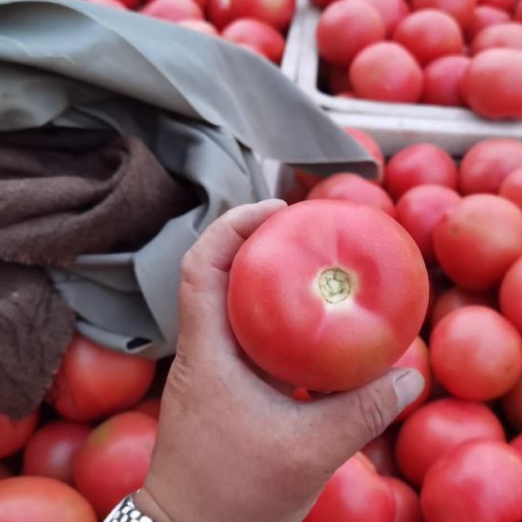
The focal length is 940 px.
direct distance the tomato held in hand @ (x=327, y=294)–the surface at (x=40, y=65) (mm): 276
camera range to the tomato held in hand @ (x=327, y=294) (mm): 406
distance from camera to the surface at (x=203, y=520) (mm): 409
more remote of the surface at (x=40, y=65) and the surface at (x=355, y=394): surface at (x=40, y=65)
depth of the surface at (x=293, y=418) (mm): 406
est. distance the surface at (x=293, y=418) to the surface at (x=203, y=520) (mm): 60
